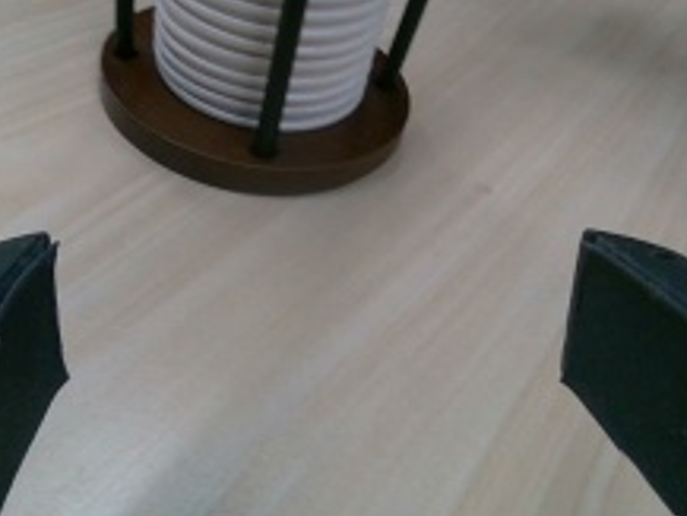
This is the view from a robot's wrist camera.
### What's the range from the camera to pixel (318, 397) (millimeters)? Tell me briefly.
The camera is separated from pixel (318, 397) by 164 mm.

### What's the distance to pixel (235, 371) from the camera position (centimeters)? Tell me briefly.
Pixel (235, 371) appears at a camera distance of 16.2 cm.

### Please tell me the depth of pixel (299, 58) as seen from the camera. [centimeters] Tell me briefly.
Relative to the camera, pixel (299, 58) sits at a depth of 19.3 cm.

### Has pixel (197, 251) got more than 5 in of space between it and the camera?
Yes

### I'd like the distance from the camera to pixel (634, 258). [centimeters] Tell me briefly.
Pixel (634, 258) is at a depth of 9.1 cm.

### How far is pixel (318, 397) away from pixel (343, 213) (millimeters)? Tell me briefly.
The actual distance between pixel (318, 397) and pixel (343, 213) is close to 67 mm.

